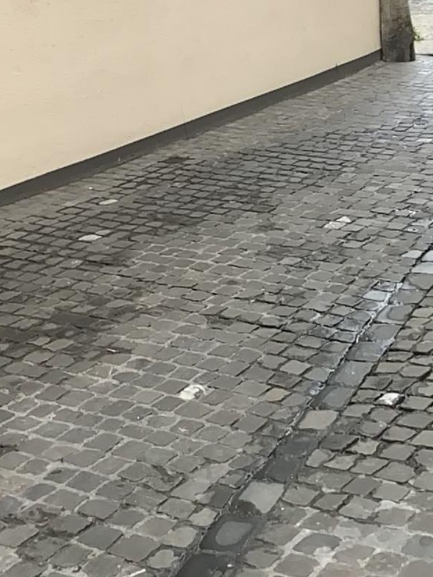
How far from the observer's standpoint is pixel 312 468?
10.7ft

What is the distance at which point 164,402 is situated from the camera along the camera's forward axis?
3.78 meters

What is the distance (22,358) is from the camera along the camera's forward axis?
4.23 m

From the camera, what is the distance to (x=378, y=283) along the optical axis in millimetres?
4580

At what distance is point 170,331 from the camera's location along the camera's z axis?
14.2 ft

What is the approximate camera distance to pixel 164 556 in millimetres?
2918
